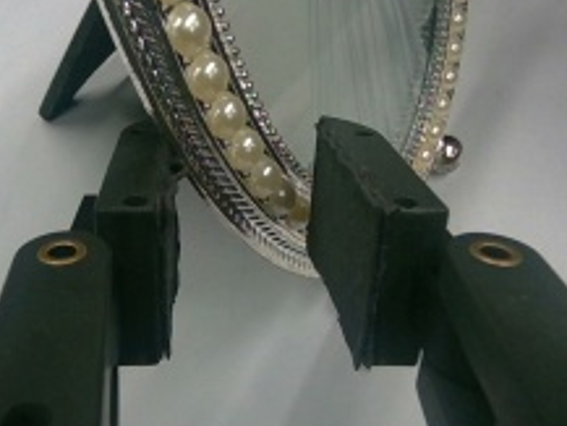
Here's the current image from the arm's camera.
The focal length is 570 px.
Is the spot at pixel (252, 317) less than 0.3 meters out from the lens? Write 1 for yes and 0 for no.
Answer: 1
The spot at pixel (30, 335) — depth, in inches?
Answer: 2.3 inches
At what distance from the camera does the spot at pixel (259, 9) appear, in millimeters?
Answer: 93 millimeters
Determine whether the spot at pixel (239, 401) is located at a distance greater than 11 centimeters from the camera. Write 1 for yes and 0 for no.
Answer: 1
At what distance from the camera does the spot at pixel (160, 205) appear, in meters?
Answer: 0.080 meters
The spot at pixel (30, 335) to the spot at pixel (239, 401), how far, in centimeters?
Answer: 9.0 centimeters
